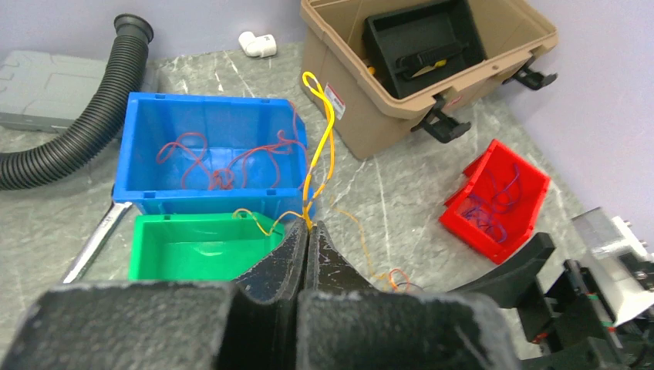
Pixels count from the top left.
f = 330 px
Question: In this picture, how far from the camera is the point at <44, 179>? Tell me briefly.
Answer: Roughly 15.8 inches.

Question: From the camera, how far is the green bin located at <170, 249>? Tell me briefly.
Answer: Close to 17.7 inches.

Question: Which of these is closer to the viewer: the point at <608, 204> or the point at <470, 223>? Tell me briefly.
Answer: The point at <470, 223>, it seems.

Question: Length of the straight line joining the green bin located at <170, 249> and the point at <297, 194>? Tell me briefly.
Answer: Approximately 7.7 inches.

